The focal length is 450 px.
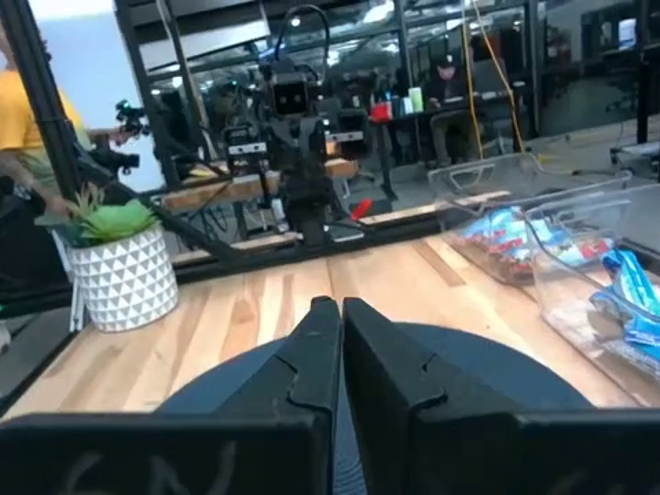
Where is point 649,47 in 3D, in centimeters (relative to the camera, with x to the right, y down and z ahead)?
(250.0, -156.9, 360.1)

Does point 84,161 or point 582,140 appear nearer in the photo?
point 84,161

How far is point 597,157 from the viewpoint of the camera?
441.3 centimetres

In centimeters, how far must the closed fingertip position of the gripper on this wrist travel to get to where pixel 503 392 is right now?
30.4

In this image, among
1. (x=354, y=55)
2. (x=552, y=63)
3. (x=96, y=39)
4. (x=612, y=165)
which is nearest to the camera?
(x=96, y=39)

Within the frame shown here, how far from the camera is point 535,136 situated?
5.43m

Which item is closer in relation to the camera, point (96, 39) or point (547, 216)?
point (547, 216)

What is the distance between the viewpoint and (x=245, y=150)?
1.850 feet

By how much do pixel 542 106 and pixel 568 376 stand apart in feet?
18.37

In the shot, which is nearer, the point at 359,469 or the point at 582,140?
the point at 359,469

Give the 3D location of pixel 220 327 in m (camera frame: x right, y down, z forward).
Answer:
(-0.141, 0.103, 0.570)

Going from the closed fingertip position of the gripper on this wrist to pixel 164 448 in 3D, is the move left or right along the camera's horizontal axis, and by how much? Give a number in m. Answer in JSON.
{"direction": "left", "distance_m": 0.017}

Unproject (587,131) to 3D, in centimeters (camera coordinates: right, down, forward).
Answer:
(303.2, -137.2, 540.1)

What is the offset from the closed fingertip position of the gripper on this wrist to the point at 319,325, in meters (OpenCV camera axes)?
(-0.007, -0.002, -0.022)

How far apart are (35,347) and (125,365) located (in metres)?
2.69

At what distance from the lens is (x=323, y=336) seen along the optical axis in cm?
8.2

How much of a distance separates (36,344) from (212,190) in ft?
6.17

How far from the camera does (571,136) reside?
17.878ft

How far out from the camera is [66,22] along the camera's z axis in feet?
8.96

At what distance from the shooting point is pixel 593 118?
5233mm

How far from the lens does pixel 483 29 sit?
4762mm

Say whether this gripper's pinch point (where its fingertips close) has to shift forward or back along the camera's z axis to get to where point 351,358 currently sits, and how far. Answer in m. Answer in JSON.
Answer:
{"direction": "back", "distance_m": 0.018}

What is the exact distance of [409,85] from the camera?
15.501ft

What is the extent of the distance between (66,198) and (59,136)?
94mm

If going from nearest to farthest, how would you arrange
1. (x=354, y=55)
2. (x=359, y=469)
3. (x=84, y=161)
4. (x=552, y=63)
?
(x=359, y=469) < (x=84, y=161) < (x=354, y=55) < (x=552, y=63)

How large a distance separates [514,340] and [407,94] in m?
4.21

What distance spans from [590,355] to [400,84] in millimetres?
4713
